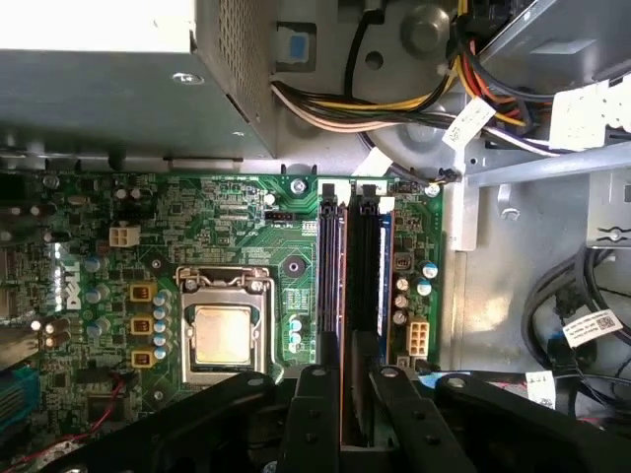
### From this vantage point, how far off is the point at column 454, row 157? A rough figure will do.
Around 22 cm.

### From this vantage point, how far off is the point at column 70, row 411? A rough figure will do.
Around 22 cm.

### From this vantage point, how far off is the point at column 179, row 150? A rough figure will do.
Around 19 cm.

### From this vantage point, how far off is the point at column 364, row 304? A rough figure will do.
Around 20 cm.

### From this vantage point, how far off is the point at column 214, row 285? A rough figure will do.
Around 21 cm.

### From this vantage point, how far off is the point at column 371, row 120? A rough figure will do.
Around 21 cm.

